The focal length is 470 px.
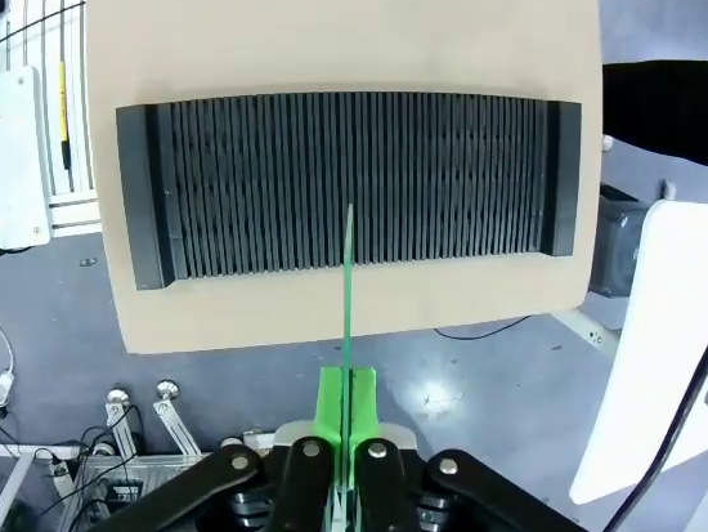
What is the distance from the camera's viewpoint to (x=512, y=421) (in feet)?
6.150

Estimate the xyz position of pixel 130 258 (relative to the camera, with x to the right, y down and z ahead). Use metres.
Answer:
(-0.237, -0.009, 0.450)

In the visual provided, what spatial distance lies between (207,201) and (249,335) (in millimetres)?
163

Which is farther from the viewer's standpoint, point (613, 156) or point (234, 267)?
point (613, 156)

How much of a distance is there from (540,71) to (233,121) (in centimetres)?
35.2

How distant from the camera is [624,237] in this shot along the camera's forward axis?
1151 mm

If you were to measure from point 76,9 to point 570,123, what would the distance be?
626 mm

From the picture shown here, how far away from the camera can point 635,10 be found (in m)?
1.369

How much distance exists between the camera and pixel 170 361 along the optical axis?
1.434m

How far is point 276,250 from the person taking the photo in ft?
1.512

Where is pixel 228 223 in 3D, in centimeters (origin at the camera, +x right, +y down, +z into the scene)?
(-12.3, -4.2, 44.1)

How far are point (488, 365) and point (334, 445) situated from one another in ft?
5.726

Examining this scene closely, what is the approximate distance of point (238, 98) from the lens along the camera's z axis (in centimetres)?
40.9

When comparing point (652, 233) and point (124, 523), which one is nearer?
point (124, 523)

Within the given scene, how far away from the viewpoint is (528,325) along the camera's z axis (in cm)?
172.1

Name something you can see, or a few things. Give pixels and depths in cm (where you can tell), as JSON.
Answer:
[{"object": "thin green BCB", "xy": [346, 299]}, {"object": "slotted rack", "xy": [350, 182], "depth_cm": 45.6}]

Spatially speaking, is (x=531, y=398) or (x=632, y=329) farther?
(x=531, y=398)

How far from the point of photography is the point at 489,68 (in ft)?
1.534
